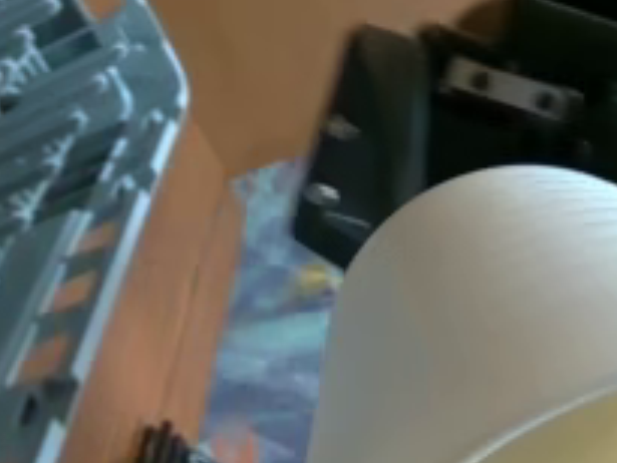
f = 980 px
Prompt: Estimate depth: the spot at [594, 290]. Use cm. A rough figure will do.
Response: 8 cm.

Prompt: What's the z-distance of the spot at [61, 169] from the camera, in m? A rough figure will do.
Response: 0.60 m.

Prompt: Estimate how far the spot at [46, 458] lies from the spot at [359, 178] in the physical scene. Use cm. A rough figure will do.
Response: 20 cm.

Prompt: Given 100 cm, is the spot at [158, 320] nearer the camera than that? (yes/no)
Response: Yes.

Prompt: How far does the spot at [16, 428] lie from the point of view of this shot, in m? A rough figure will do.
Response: 0.40 m.

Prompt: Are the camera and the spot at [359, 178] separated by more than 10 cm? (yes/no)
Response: Yes.

